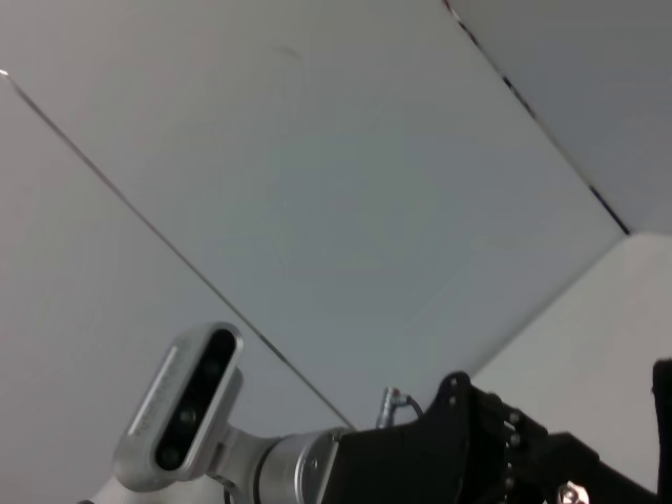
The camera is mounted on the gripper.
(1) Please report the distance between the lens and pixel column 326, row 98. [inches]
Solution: About 27 inches from the camera.
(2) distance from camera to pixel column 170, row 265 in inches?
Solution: It's 27 inches away.
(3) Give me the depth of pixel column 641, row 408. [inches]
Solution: About 20 inches.
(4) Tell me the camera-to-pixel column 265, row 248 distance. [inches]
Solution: Roughly 28 inches.
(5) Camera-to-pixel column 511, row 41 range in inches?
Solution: Around 27 inches.
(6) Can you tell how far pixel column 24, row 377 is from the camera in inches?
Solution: That's 27 inches.
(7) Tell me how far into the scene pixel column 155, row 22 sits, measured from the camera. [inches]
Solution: The depth is 26 inches.
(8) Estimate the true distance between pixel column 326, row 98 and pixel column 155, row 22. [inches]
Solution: 7 inches or so.
